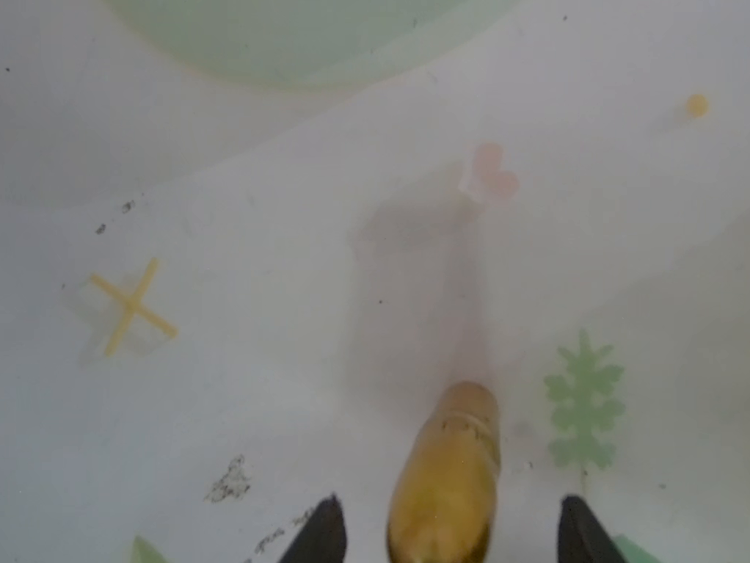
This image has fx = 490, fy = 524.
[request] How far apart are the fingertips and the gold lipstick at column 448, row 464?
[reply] ~0.015 metres
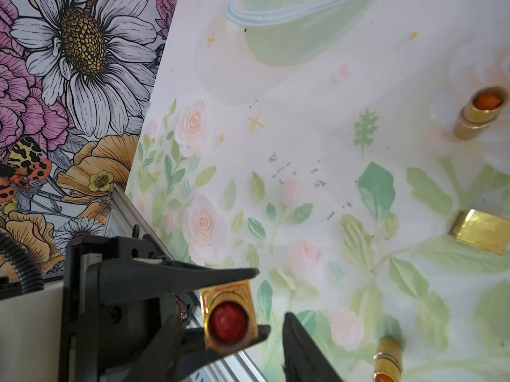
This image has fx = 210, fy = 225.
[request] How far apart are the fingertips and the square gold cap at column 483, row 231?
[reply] ~0.217 metres
